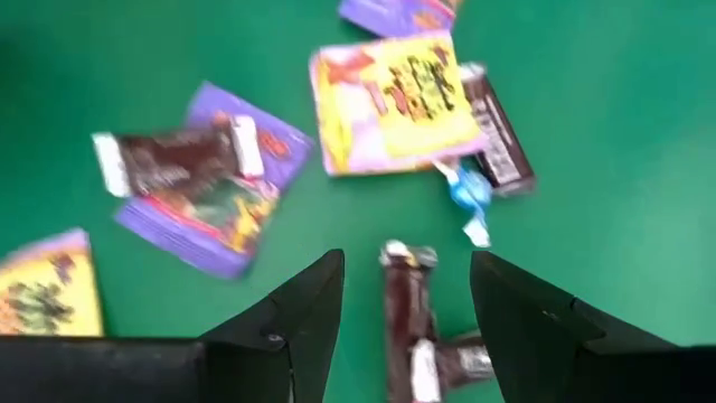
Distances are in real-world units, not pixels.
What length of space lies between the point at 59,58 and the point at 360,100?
7.54 inches

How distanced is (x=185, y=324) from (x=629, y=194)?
0.865ft

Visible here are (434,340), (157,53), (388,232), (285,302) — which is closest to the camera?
(285,302)

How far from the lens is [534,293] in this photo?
0.075 m

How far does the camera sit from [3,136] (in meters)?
0.211

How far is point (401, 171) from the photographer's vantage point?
0.213m

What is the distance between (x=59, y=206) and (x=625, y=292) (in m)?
0.323

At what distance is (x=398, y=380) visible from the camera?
0.177 metres

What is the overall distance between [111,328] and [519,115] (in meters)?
0.262

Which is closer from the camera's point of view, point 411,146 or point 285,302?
point 285,302

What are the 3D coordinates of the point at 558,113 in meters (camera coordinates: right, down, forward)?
(0.123, -0.057, 0.223)

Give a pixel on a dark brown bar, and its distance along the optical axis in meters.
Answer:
(408, 319), 0.181 meters

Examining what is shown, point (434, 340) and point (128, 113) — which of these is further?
point (128, 113)

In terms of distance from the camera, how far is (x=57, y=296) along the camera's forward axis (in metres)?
0.184

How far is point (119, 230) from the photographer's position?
20.2 cm

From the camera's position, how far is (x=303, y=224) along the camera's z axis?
20.5cm

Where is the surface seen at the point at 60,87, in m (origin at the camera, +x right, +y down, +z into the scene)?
(-0.184, -0.072, 0.219)

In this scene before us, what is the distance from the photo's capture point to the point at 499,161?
8.12 inches
